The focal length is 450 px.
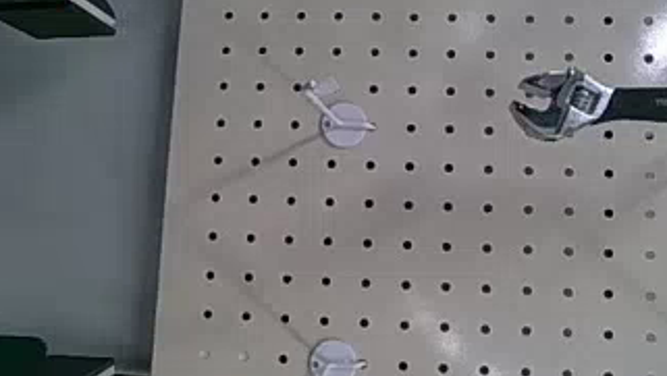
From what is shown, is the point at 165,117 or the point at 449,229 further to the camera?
the point at 165,117

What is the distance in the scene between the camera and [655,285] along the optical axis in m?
0.32

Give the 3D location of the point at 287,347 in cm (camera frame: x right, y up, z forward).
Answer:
(-3.4, -11.8, 32.6)

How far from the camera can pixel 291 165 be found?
13.49 inches

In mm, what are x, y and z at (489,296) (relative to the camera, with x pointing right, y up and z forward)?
(112, -78, 323)

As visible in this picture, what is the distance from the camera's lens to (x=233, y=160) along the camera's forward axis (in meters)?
0.34

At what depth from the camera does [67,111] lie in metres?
0.39

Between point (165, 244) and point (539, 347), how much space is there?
28.5 centimetres

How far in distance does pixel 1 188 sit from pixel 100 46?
0.15 m

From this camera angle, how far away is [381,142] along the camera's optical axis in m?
0.34

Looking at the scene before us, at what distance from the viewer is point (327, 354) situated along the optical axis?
32.3 centimetres

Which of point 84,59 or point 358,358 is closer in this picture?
point 358,358

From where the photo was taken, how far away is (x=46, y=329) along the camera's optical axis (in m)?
0.37

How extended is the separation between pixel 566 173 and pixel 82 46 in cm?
41.4

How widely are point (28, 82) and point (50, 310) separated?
20.1cm

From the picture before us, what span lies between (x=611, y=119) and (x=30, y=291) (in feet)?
1.48

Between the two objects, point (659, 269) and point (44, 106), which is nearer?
point (659, 269)

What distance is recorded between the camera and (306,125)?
34.4cm

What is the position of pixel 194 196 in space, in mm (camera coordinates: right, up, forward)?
(-106, -7, 343)

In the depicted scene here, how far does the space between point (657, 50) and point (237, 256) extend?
0.35 meters

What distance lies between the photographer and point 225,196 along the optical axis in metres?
0.34
